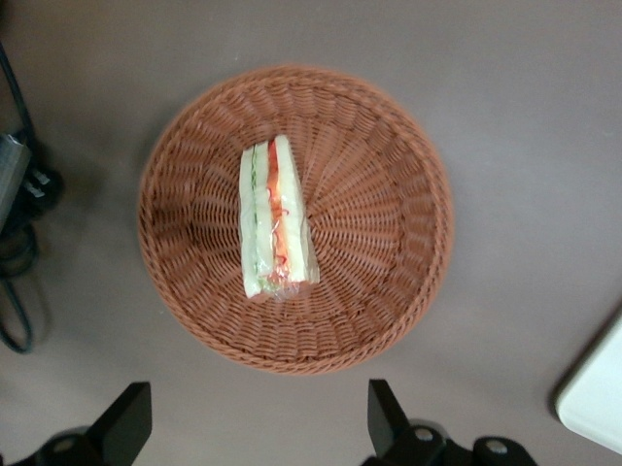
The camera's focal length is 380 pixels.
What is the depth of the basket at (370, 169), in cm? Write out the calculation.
True span ≈ 29.1 cm
Opposite edges: (139, 219), (452, 219)
Apparent span = 452 - 139 = 313 px
Distance = focal length · true span / apparent span = 380 · 29.1 / 313 = 35.3 cm
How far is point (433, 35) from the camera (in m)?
0.35
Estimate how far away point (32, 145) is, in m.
0.40
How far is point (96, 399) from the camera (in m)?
0.47
